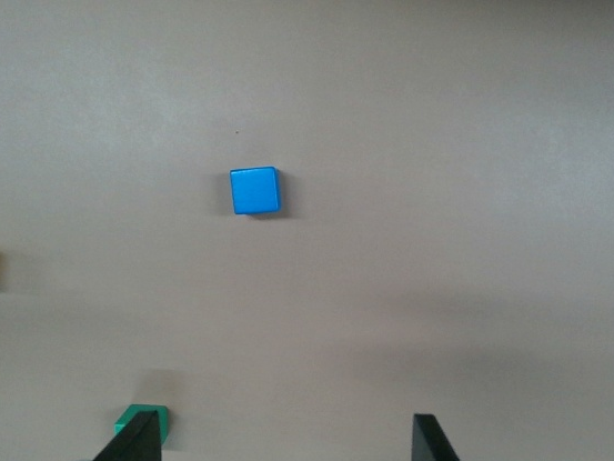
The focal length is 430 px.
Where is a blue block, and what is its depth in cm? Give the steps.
Position in the image: (255, 186)
Endpoints: (253, 167), (257, 214)
Apparent span = √((257 − 253)² + (214 − 167)²) = 47 px
Actual span ≈ 5.1 cm
Distance = focal length × actual span ÷ apparent span = 430 × 5.1 ÷ 47 = 46.7 cm
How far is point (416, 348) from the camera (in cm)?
56.9
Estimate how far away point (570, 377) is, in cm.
58.2
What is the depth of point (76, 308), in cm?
55.0
